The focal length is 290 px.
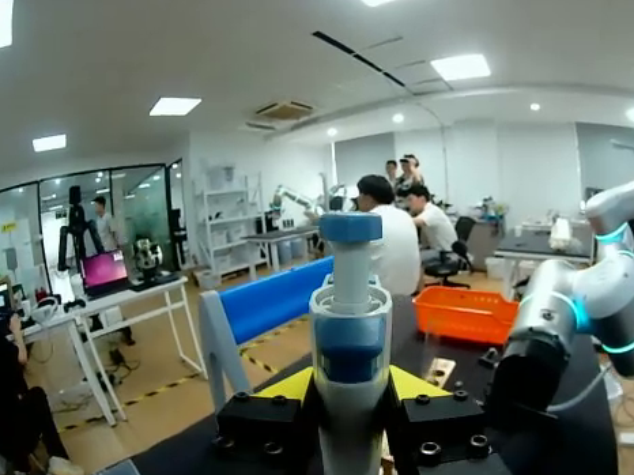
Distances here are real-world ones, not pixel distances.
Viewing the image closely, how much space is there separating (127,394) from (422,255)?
112.68 inches

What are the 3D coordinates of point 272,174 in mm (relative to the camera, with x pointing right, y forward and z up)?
(-896, 5675, 1257)

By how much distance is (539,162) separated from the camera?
377.9cm

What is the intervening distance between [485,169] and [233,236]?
455.9 centimetres

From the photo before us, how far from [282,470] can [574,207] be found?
561.6 centimetres

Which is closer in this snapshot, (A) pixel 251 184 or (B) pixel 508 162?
(B) pixel 508 162

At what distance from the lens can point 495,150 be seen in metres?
4.181

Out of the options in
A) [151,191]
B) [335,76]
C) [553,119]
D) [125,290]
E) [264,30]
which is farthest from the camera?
[151,191]

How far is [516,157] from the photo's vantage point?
4030 millimetres

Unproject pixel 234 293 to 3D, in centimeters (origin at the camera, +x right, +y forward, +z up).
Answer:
(-10.4, 34.8, -6.8)

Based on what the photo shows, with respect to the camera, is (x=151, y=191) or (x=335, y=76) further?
(x=151, y=191)

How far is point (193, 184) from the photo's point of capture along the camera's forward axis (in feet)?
14.870

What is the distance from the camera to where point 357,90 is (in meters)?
3.559

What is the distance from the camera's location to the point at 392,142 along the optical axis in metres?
5.592

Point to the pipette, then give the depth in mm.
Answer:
(350,383), 78 mm

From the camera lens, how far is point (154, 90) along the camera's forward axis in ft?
8.722

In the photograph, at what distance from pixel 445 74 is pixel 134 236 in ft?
18.949

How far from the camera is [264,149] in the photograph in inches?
217.39
